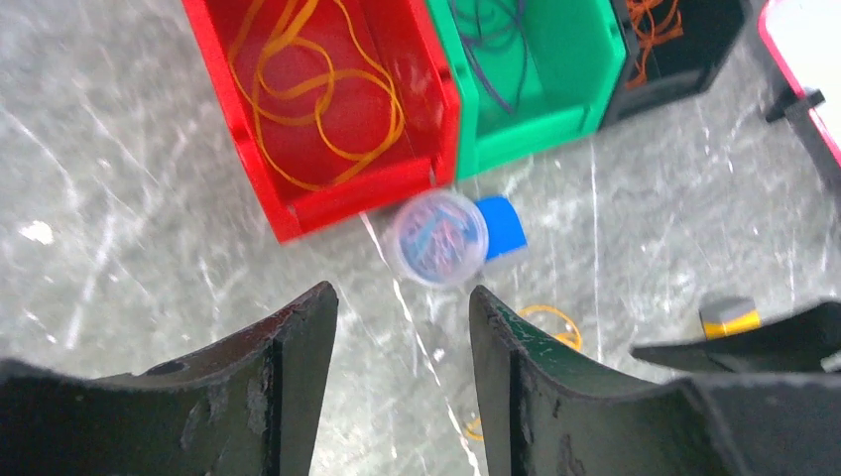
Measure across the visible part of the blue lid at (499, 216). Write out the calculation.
Actual size ≈ 4.2 cm
Endpoints: (496, 196), (507, 253)
Apparent size = √((507 - 496)² + (253 - 196)²) = 58 px
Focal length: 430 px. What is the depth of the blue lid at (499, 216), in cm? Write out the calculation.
Distance from the camera = focal length · actual size / apparent size = 430 · 4.2 / 58 = 31.1 cm
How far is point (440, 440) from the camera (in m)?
0.31
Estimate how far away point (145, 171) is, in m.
0.26
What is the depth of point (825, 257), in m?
0.43
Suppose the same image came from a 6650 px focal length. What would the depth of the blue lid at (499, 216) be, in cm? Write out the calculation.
Distance from the camera = focal length · actual size / apparent size = 6650 · 4.2 / 58 = 481.6 cm
